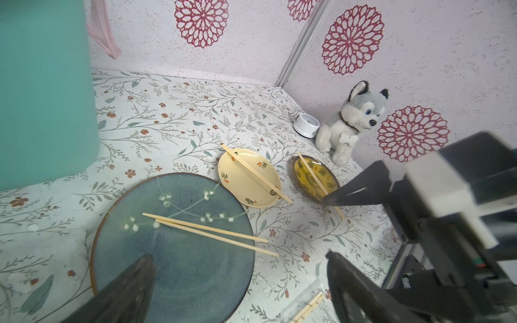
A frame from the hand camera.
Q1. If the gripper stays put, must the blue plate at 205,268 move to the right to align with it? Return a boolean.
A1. True

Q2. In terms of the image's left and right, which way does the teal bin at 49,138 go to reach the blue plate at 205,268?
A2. Right.

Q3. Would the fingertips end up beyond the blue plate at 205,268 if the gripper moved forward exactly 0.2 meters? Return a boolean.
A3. True

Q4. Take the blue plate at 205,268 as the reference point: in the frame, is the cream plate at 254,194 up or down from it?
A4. Up.

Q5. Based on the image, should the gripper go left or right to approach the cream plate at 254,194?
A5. Right.

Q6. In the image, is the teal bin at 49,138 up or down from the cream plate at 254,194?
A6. Up.

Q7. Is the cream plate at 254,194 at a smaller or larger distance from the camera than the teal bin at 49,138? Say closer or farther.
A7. Farther.

